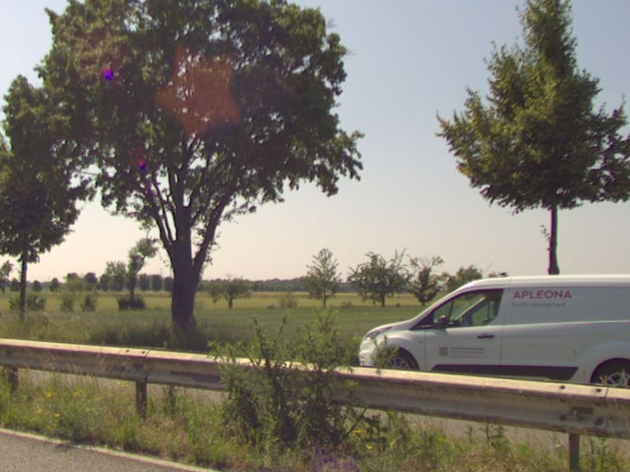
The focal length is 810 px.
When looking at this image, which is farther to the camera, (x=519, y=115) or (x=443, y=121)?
(x=443, y=121)

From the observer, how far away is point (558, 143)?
66.9ft

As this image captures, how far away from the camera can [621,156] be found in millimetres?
20287

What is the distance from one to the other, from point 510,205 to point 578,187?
1529mm

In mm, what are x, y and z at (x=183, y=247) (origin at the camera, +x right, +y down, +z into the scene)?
(-4002, 328, 24310)

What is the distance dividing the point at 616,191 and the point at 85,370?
1576 cm

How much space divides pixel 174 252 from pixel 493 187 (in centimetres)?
974

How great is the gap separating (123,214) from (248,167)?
25.8ft

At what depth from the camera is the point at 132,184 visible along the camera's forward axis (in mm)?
25813

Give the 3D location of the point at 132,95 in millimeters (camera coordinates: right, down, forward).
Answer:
(-4533, -3409, 19841)

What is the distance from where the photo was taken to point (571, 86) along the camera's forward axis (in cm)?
2074

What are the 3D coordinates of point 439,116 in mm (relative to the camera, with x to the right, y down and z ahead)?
(3082, -2983, 21827)

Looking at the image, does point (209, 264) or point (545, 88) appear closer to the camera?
point (545, 88)

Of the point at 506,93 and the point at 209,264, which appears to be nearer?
the point at 506,93

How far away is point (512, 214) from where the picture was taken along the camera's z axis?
21402 mm

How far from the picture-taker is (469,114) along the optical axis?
20825mm

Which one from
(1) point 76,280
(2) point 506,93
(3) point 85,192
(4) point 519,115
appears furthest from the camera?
(1) point 76,280

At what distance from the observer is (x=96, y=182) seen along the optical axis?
27646mm

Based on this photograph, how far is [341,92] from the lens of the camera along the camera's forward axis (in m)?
25.0

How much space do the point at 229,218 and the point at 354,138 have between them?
19.9 ft

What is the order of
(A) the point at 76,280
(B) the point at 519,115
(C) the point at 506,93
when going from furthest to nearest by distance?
(A) the point at 76,280 > (C) the point at 506,93 > (B) the point at 519,115

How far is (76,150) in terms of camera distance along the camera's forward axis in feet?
88.3

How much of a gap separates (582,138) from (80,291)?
52.9 meters
